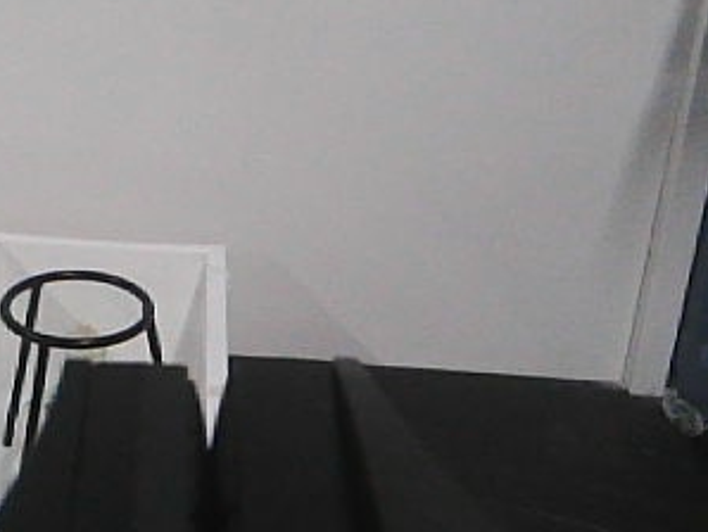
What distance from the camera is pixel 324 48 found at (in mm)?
751

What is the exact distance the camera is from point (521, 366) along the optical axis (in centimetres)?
86.6

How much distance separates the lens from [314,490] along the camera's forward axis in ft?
0.321

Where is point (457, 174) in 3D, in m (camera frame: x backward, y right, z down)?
(-0.798, 0.068, -0.061)

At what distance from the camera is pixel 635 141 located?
79.9 centimetres

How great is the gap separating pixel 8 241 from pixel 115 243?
6.6 cm

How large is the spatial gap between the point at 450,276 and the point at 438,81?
141 mm

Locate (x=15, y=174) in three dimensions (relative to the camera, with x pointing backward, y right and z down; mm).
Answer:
(-768, -226, -60)

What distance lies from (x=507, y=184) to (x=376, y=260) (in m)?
0.102

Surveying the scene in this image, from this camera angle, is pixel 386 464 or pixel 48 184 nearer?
pixel 386 464

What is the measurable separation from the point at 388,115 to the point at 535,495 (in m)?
0.250

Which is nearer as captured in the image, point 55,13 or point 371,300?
point 55,13

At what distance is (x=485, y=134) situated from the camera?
78.7 centimetres

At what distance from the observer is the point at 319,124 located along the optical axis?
0.773 metres

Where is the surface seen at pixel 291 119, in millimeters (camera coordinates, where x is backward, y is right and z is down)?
(-770, -41, -95)

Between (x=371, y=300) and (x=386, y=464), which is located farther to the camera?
(x=371, y=300)

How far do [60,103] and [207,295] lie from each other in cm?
17.6

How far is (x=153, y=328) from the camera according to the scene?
63.0cm

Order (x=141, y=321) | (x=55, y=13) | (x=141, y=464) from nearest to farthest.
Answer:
(x=141, y=464) → (x=141, y=321) → (x=55, y=13)

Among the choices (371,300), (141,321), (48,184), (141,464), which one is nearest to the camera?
(141,464)

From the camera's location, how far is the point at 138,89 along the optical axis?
0.750m

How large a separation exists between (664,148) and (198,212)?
0.310 m

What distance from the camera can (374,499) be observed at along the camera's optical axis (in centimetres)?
9.4
